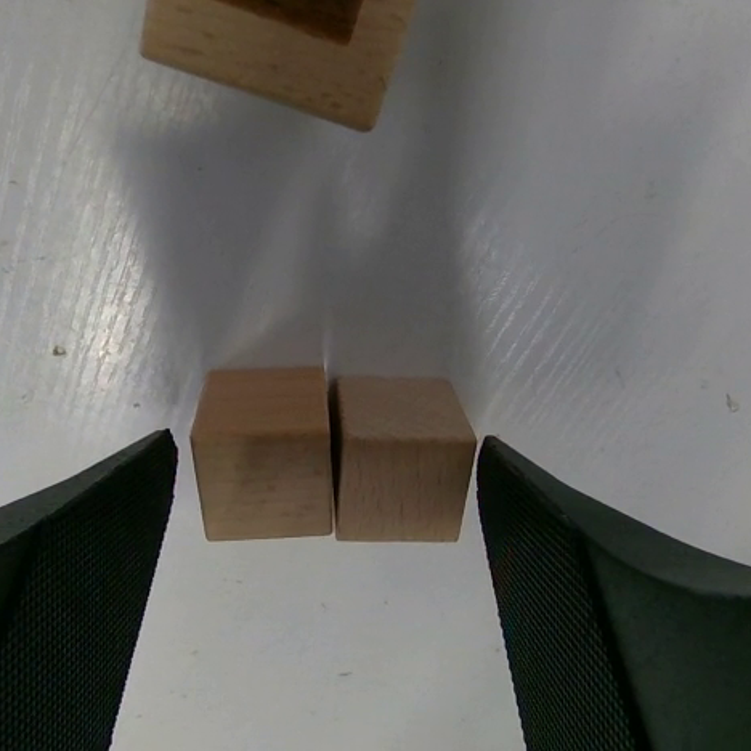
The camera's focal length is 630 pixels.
Question: To end up at the plain block at (312, 45), does the plain light-tan wooden cube at (262, 437) have to move farther from the camera or closer to it?
A. closer
B. farther
Answer: A

Question: With respect to the picture, does the plain block at (312, 45) head down or up to reach the plain light-tan wooden cube at (262, 437)?
A. up
B. down
Answer: B

Question: gripper needs to avoid the plain light-tan wooden cube at (262, 437) — move left or right?
A. right
B. left
Answer: A

